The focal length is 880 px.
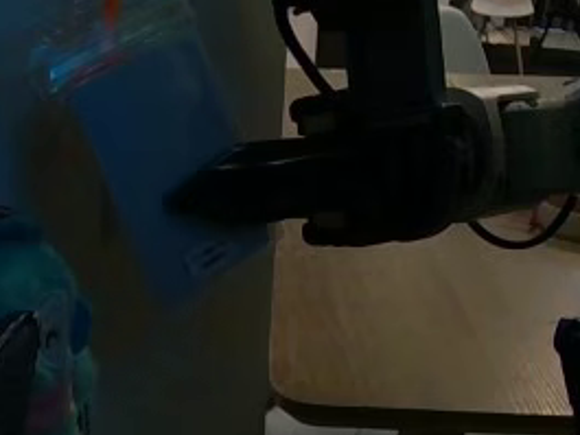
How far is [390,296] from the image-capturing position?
696 mm

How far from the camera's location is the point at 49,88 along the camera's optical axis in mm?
301

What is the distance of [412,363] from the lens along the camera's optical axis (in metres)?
0.598

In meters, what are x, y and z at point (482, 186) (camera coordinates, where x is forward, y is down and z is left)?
(0.379, -0.013, -0.082)

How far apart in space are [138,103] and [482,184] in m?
0.152

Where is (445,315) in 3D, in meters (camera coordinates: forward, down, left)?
(0.675, 0.076, -0.118)

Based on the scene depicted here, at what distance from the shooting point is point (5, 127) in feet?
0.936

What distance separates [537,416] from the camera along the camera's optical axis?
55.3 centimetres

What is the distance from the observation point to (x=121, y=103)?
31.9 centimetres

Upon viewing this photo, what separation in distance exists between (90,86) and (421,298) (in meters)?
0.443

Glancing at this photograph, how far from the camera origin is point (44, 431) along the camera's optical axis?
0.257 meters

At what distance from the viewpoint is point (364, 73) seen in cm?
35.7

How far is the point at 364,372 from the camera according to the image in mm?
583

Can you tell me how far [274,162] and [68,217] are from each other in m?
0.083

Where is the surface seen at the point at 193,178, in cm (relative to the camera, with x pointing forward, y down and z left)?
(33.8, -1.5, 3.8)

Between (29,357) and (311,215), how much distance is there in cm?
25.7

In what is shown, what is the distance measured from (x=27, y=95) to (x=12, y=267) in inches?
2.87
